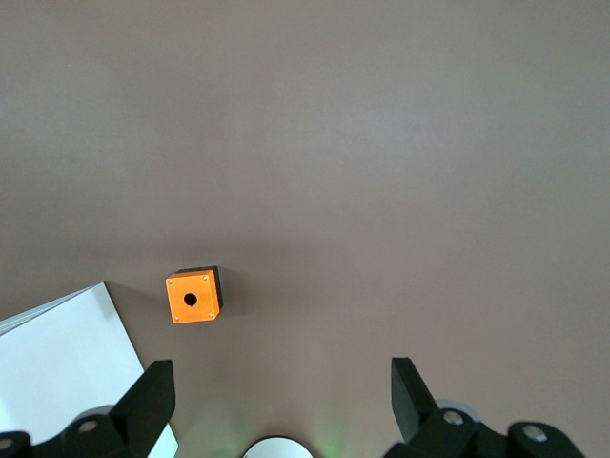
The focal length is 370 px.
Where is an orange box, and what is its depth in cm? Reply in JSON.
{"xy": [193, 288], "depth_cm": 59.9}
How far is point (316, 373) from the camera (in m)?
0.685
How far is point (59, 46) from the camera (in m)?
0.606
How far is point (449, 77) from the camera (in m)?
0.602
